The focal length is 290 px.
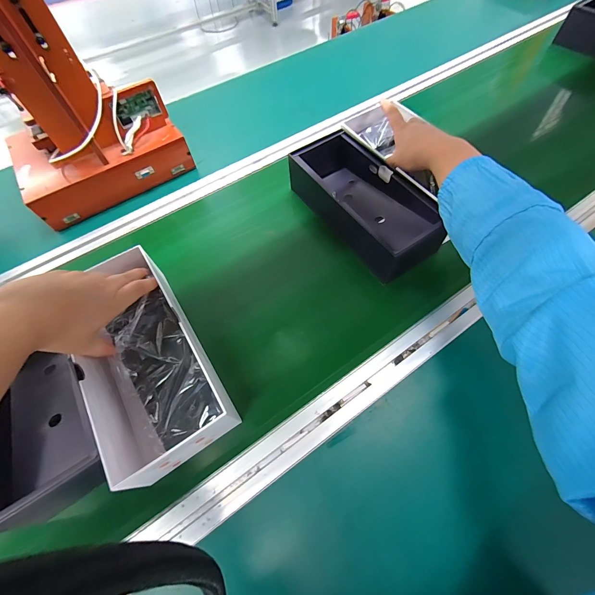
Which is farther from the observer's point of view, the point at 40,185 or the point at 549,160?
the point at 549,160

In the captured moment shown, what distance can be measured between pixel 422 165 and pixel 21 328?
495mm

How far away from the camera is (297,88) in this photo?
788mm

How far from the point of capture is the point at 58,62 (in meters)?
0.408

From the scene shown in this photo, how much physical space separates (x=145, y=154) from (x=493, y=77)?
1.321 metres

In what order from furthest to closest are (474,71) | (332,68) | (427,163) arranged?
(474,71), (332,68), (427,163)

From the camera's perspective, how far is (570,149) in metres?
1.057

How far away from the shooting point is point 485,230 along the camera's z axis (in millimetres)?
304

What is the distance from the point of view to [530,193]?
29.6 cm

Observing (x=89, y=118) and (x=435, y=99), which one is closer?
(x=89, y=118)

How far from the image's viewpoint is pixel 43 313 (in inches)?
10.41

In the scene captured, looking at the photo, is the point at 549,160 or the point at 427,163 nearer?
the point at 427,163

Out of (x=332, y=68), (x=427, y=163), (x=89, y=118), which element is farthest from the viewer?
(x=332, y=68)

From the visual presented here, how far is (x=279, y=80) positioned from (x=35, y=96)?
0.552 metres

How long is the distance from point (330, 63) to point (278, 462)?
3.098ft

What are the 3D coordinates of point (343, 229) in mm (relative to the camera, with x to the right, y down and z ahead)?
(70, -104, 446)

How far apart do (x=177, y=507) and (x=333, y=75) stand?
100.3 centimetres

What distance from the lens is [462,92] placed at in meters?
1.253

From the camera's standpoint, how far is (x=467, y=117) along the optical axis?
4.274 ft

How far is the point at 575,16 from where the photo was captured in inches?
28.48

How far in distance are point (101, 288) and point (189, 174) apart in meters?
0.340

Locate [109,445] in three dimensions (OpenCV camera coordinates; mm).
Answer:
(-185, 146, 290)

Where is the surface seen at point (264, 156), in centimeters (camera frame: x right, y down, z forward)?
(-6.6, -28.1, 58.5)
